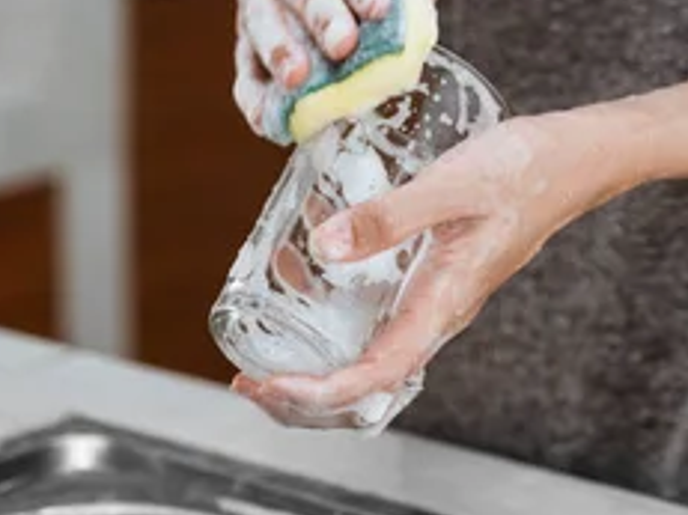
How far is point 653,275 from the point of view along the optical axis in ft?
4.17

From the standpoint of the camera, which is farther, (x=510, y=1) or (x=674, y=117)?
(x=510, y=1)

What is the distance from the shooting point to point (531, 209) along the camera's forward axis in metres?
0.86

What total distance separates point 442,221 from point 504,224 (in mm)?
30

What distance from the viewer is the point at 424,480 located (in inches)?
45.5

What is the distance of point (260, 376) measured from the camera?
0.88 metres

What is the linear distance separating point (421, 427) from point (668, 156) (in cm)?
46

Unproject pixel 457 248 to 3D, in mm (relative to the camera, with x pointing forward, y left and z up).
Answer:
(844, -41, 3)

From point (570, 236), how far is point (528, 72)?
9 centimetres

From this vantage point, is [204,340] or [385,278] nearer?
[385,278]

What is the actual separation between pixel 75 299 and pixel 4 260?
0.46 ft

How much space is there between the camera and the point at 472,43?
4.31ft

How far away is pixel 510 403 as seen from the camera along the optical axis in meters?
1.33

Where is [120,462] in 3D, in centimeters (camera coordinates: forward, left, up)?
(119, 11, -11)

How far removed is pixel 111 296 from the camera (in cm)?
300

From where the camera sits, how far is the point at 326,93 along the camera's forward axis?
0.85m

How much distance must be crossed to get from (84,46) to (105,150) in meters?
0.14

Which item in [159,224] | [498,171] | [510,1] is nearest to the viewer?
[498,171]

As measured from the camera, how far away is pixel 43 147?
2841 mm

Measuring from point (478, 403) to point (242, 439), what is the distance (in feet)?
0.61

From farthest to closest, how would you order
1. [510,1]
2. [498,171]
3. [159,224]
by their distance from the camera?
[159,224]
[510,1]
[498,171]

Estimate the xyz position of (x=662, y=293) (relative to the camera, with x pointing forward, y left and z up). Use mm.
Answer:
(1271, -175, -19)

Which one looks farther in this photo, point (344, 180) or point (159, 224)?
point (159, 224)
